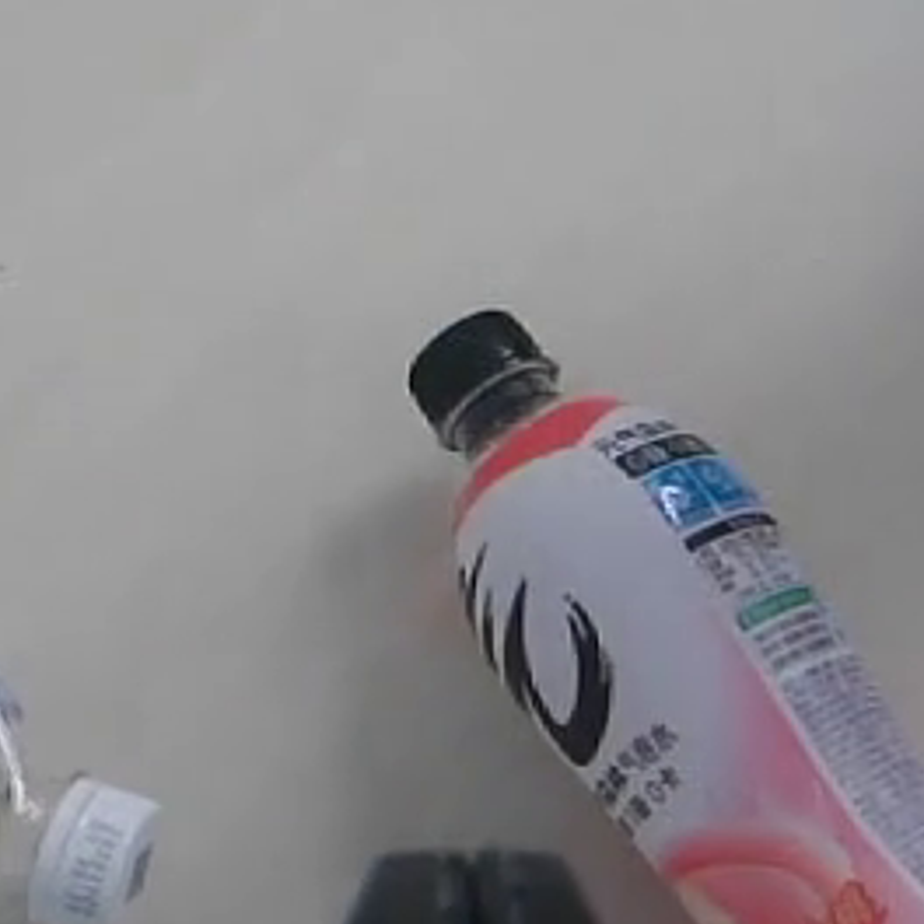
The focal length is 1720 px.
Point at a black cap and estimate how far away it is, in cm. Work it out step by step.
Pixel: (474, 369)
Endpoints: (415, 401), (525, 333)
Size in the image = sqrt((525 - 415)**2 + (401 - 333)**2) = 129 px
Actual size ~ 2.9 cm
Distance from the camera = focal length * actual size / size in the image = 1720 * 2.9 / 129 = 38.7 cm
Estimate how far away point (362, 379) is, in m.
0.43
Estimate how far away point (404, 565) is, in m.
0.41
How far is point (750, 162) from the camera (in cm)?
45.1
